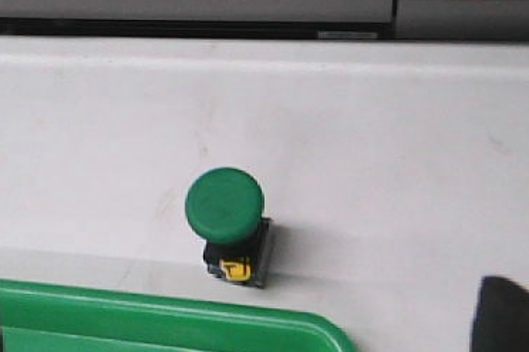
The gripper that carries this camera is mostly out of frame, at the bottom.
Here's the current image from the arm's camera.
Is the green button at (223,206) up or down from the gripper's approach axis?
Down.
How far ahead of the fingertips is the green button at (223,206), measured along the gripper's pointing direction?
~20 cm.
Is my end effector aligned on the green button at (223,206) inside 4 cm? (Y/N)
N.
